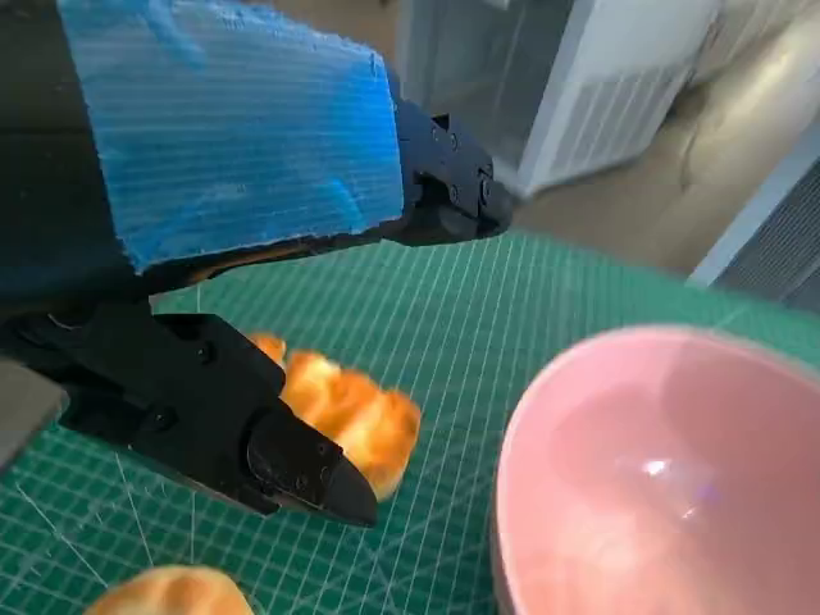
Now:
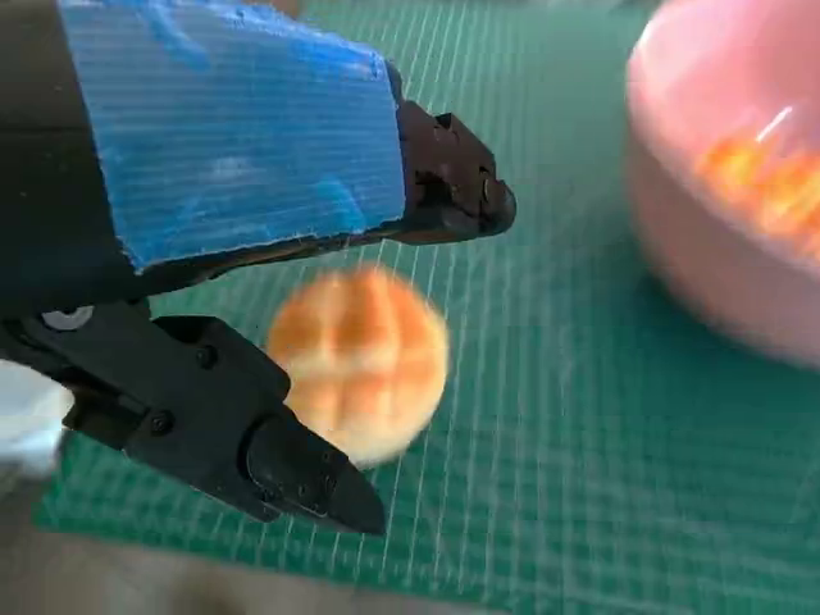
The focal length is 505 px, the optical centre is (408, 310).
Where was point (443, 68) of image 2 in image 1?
[381, 280]
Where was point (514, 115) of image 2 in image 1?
[435, 354]
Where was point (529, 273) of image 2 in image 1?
[397, 565]
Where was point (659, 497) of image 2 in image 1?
out of view
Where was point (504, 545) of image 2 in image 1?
out of view
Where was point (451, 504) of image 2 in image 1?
out of view
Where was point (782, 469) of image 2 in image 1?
out of view
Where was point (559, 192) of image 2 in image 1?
[455, 462]
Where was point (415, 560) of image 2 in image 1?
out of view
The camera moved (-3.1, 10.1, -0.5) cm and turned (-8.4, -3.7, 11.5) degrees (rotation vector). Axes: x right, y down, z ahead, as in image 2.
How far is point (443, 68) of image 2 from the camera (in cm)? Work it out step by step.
In image 1: (381, 280)
Lens distortion: small
With the camera's turn undone = (381, 280) rotated by (8.4, 3.7, -11.5) degrees = (400, 208)
Disparity in y = 208 - 68 = 140 px
Pixels from centre = 208 - 310 = -102 px
Depth = (focal length × move down - pixels from centre × move ahead) / disparity = (505 × 10.1 - (-102) × (-0.5)) / 140 = (5100.5 - 51) / 140 = 5049.5 / 140 = 36.1 cm
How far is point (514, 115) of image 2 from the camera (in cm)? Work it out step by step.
In image 1: (435, 354)
Lens distortion: small
With the camera's turn undone = (435, 354) rotated by (8.4, 3.7, -11.5) degrees = (469, 271)
Disparity in y = 271 - 115 = 156 px
Pixels from centre = 271 - 310 = -39 px
Depth = (focal length × move down - pixels from centre × move ahead) / disparity = (505 × 10.1 - (-39) × (-0.5)) / 156 = (5100.5 - 19.5) / 156 = 5081 / 156 = 32.6 cm
